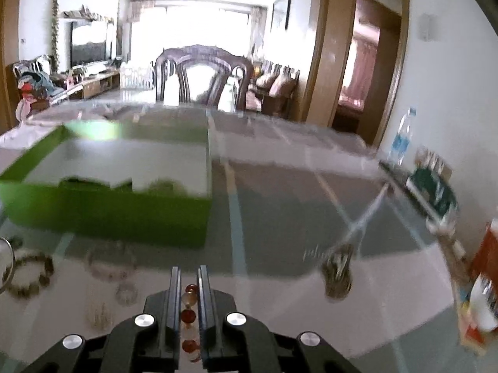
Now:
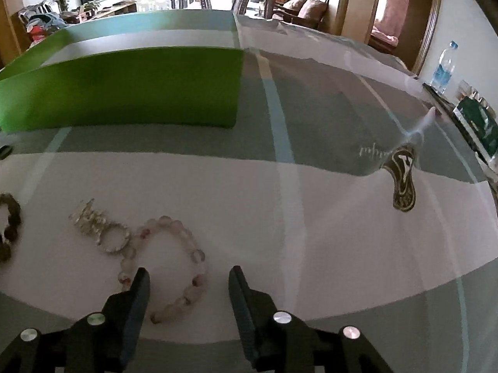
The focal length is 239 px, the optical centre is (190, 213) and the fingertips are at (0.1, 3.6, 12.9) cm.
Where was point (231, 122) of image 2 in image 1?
[201, 244]
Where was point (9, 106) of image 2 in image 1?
[20, 205]
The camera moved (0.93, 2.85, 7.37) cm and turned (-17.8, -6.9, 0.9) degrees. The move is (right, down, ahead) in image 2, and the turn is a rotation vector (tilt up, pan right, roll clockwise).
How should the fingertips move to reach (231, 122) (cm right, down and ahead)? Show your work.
Match in image 1: (201, 244)
Lens distortion: too large to triangulate
Depth by eye ~ 19.3 cm
Right of the camera ~ 3.6 cm
Down from the camera ~ -7.8 cm
From the fingertips = (right, down, depth) - fingertips = (3.6, -7.8, 19.3) - (0.1, 3.6, 12.9) = (3.5, -11.4, 6.4) cm
Between the fingers? no
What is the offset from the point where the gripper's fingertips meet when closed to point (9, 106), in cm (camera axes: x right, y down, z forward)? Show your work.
Match in image 1: (20, 205)
Lens distortion: too large to triangulate
Depth by eye ~ 18.3 cm
Right of the camera ~ -19.4 cm
Down from the camera ~ -11.5 cm
From the fingertips = (right, down, depth) - fingertips = (-19.4, -11.5, 18.3) - (0.1, 3.6, 12.9) = (-19.5, -15.1, 5.4) cm
Between the fingers? no
